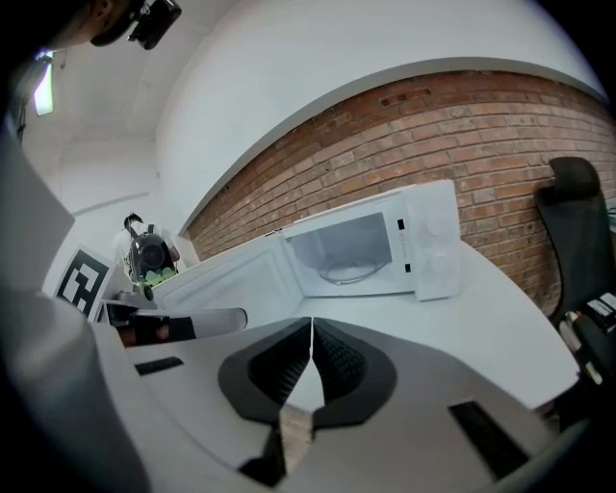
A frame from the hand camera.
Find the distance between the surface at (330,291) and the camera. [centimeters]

Close to 43.6 cm.

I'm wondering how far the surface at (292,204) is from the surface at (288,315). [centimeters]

I get 56.4 cm.

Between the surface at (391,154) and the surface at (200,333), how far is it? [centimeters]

~71.2 cm

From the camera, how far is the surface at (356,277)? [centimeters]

It's 40.7 cm away.

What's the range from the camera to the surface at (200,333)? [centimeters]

I'd estimate 9.5 cm.

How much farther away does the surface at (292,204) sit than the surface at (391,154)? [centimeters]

Looks like 29.2 cm.

